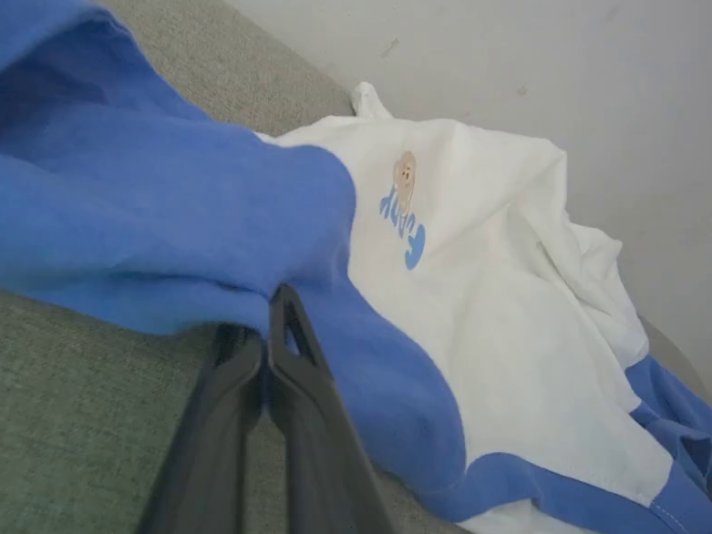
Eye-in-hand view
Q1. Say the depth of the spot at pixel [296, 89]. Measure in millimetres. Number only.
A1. 273

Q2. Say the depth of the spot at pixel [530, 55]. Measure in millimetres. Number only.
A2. 412

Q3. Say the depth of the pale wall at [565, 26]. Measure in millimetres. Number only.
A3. 390

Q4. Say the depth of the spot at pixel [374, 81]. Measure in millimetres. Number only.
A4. 439

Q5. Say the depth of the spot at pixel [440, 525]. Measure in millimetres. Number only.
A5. 176

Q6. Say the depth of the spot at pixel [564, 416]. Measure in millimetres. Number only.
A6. 228

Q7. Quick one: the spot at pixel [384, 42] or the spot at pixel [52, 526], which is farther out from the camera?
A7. spot at pixel [384, 42]

